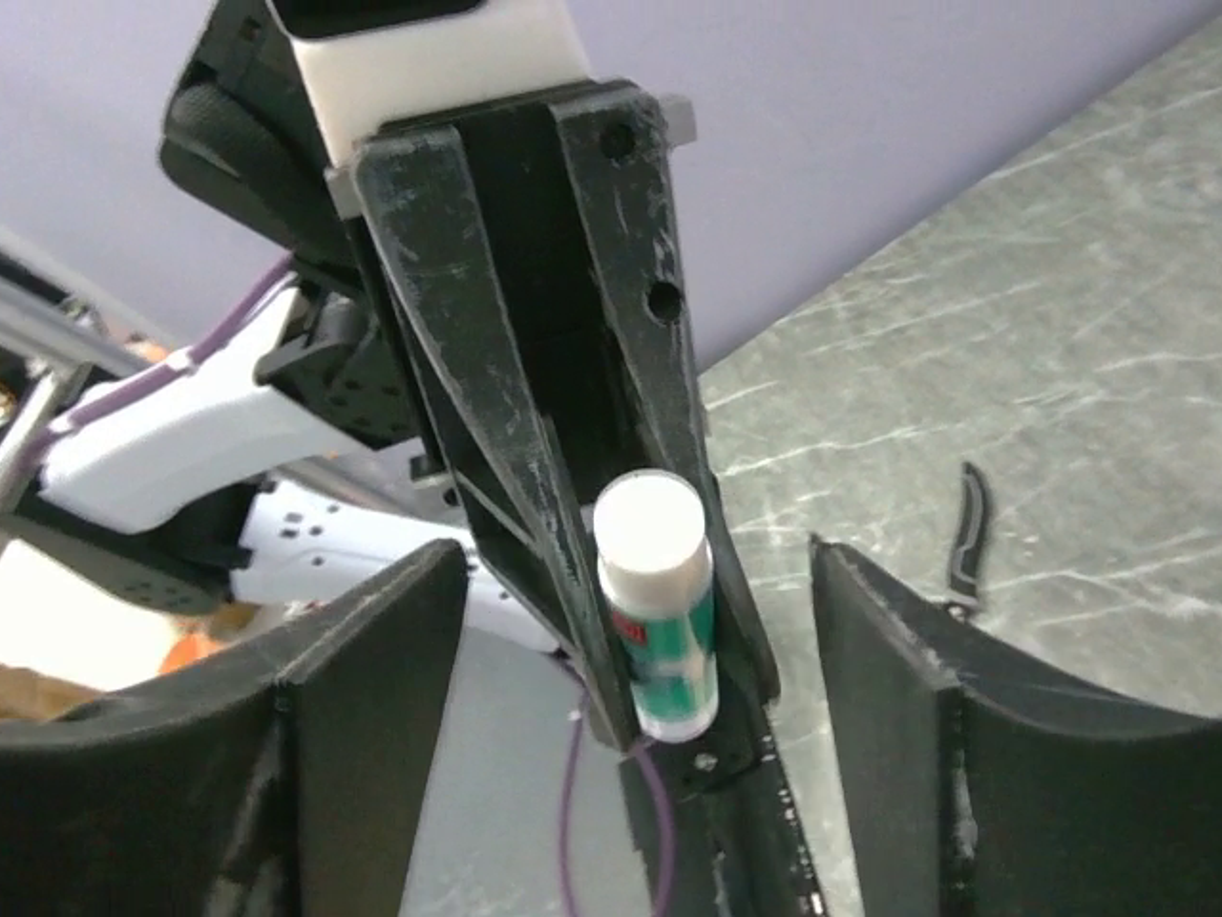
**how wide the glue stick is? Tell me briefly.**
0.7in

